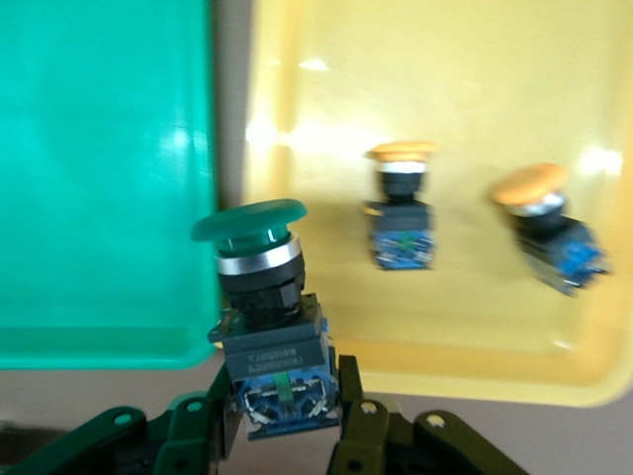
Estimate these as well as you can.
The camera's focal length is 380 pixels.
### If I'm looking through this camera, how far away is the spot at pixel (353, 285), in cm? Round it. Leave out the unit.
27

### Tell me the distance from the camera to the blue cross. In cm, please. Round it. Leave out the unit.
not found

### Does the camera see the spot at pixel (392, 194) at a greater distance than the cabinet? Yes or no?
not in this picture

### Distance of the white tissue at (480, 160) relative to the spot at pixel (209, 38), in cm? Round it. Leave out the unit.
white tissue not found

